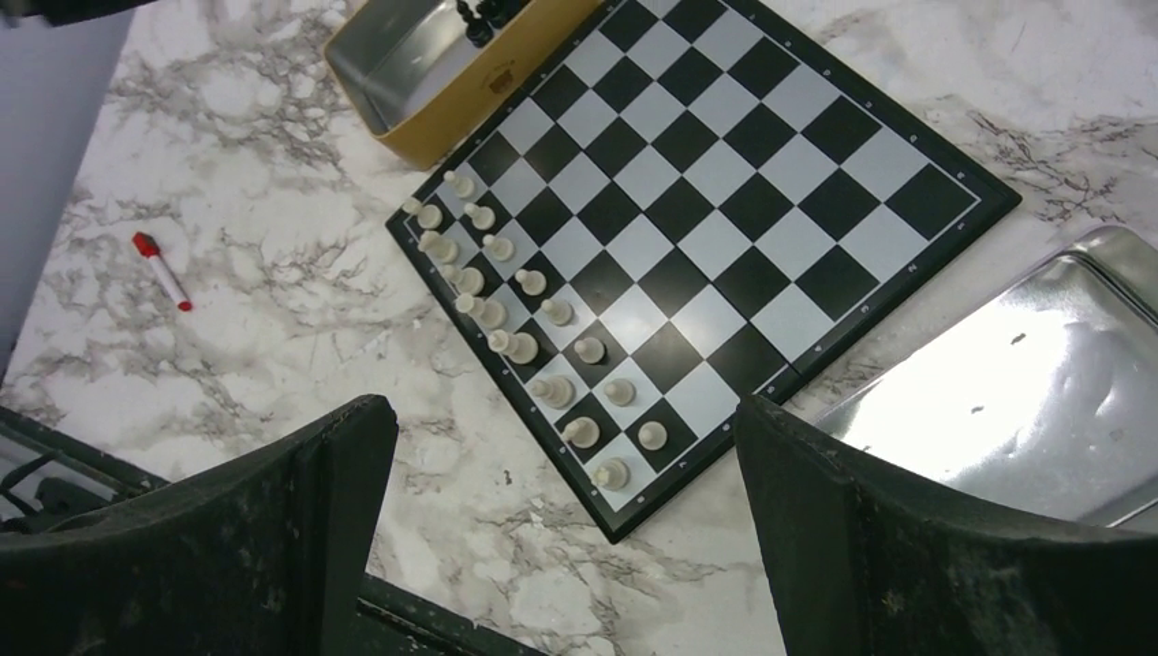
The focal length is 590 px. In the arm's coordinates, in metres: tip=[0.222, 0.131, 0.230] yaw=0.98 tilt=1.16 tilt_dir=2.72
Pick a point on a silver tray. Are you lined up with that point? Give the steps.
Silver tray: at (1011, 413)
Going straight down, the gripper lands at: (700, 449)
Error right in the image ≈ 0.153 m
Error up in the image ≈ 0.014 m
Image right, in the arm's axes = (cos(yaw), sin(yaw)) = (cos(0.98), sin(0.98)) = (0.557, 0.830)
Image up, in the arm's axes = (-sin(yaw), cos(yaw)) = (-0.830, 0.557)
Move = error right * image right + error up * image up = 0.153 * (0.557, 0.830) + 0.014 * (-0.830, 0.557) = (0.074, 0.135) m
New position = tip + move = (0.222, 0.131) + (0.074, 0.135) = (0.296, 0.266) m
Distance to move = sqrt(0.074^2 + 0.135^2) = 0.154 m
Lined up (within 0.02 m)? 0.154 >= 0.02, so no
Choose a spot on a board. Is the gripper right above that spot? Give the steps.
Board: at (729, 201)
Going straight down, the gripper lands at: (700, 449)
Error right in the image ≈ 0.027 m
Error up in the image ≈ 0.142 m
Image right, in the arm's axes = (cos(yaw), sin(yaw)) = (cos(0.98), sin(0.98)) = (0.557, 0.830)
Image up, in the arm's axes = (-sin(yaw), cos(yaw)) = (-0.830, 0.557)
Move = error right * image right + error up * image up = 0.027 * (0.557, 0.830) + 0.142 * (-0.830, 0.557) = (-0.103, 0.102) m
New position = tip + move = (0.222, 0.131) + (-0.103, 0.102) = (0.119, 0.233) m
Distance to move = sqrt((-0.103)^2 + 0.102^2) = 0.145 m
Lined up (within 0.02 m)? 0.145 >= 0.02, so no
